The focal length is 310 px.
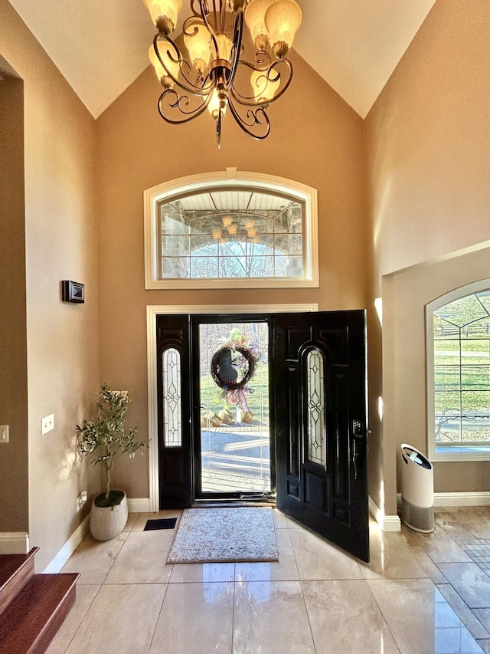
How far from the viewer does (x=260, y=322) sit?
10.7 feet

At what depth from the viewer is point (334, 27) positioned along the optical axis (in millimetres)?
2627

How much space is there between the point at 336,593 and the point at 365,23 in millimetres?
4228

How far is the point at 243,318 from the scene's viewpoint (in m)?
3.24

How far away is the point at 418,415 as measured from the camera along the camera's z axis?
3.16 m

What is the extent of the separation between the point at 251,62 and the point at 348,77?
101 cm

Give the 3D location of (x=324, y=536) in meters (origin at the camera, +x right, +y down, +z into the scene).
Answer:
(0.69, 1.82, 2.73)

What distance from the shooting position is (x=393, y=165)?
2607 millimetres

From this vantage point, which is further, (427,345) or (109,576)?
(427,345)

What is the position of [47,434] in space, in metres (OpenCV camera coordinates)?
(-1.47, 0.80, 2.34)

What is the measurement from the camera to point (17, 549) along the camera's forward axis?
211 cm

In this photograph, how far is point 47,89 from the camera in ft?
7.84

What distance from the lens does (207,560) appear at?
8.13ft

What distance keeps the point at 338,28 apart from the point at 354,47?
197 mm

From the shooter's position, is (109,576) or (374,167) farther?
(374,167)

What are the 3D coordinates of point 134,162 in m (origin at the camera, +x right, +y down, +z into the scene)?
(-1.11, -1.64, 3.14)

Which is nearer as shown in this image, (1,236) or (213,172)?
(1,236)

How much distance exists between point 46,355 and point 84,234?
1224mm

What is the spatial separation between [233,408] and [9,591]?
207cm

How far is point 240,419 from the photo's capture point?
10.9 ft

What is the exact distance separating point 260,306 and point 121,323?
141cm
